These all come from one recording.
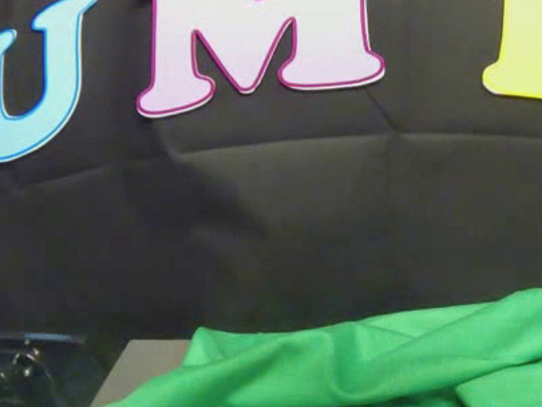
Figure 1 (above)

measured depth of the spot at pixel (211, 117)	24.8in
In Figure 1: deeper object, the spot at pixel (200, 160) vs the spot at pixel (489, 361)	the spot at pixel (200, 160)
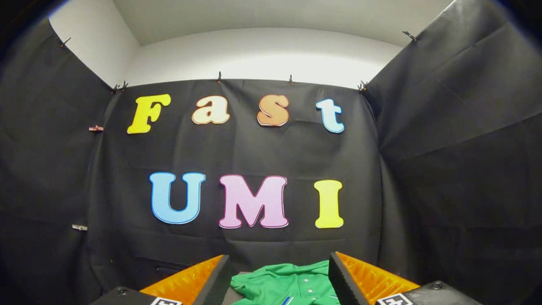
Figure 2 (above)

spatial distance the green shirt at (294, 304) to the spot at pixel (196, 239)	29.4in
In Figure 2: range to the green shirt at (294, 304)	10.0in
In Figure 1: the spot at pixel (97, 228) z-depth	27.3in
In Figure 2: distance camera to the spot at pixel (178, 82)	49.6in
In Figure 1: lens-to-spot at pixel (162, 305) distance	28.5in
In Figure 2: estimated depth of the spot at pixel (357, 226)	37.3in
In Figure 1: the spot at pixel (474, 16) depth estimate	21.6in
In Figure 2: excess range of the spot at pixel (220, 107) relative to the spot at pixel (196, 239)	13.7in
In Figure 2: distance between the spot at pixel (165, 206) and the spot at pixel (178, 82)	37.7in
